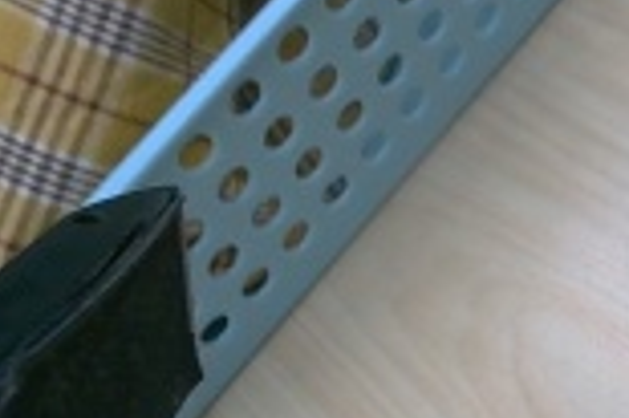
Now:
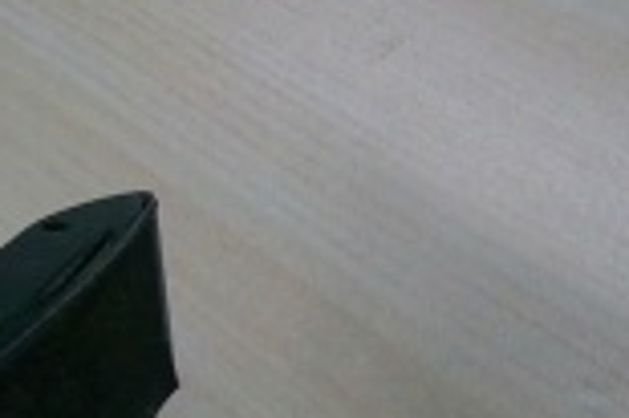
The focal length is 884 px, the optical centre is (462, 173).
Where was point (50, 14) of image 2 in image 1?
out of view
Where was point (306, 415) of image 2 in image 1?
out of view
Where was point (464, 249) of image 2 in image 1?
out of view
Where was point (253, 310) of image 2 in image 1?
out of view
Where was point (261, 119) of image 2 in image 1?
out of view
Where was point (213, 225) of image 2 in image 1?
out of view
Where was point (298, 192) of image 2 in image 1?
out of view
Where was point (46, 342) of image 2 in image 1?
on the gripper
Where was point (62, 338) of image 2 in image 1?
on the gripper
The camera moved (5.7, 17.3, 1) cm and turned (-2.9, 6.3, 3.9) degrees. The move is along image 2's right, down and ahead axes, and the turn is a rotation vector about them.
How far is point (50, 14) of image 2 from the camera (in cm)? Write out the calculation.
Match in image 1: out of view, so can't triangulate
Estimated depth ≈ 16.2 cm
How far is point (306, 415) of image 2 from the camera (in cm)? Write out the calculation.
Match in image 1: out of view, so can't triangulate
Estimated depth ≈ 12.2 cm
